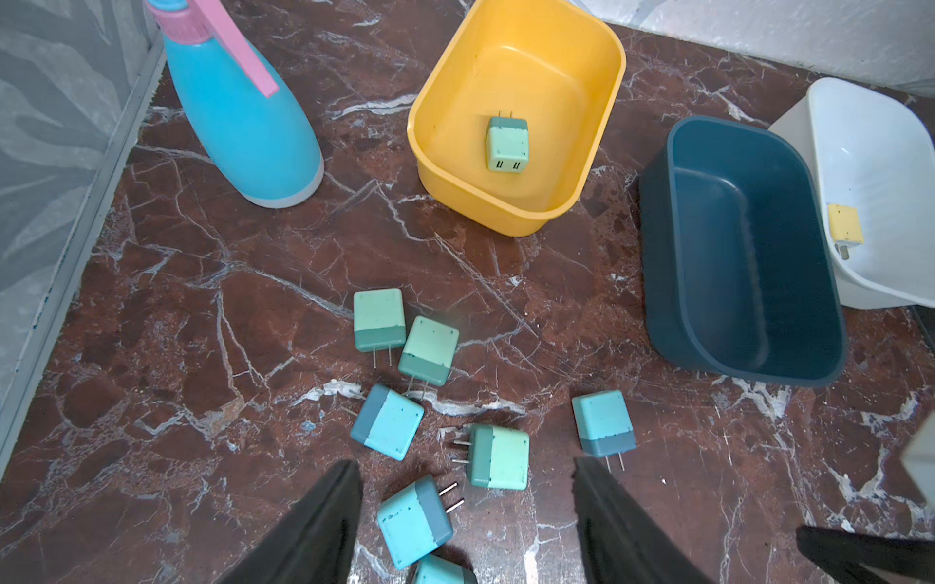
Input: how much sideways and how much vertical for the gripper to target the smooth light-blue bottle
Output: Left by 15.2 centimeters and up by 7.6 centimeters
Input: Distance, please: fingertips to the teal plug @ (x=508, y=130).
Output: Around 31.7 centimeters
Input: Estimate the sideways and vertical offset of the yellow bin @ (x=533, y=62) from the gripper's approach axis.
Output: Right by 8.3 centimeters and up by 14.0 centimeters
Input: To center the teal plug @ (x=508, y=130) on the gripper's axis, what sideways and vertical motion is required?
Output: Right by 4.4 centimeters and up by 7.3 centimeters
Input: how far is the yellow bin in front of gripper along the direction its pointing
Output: Around 40.7 centimeters
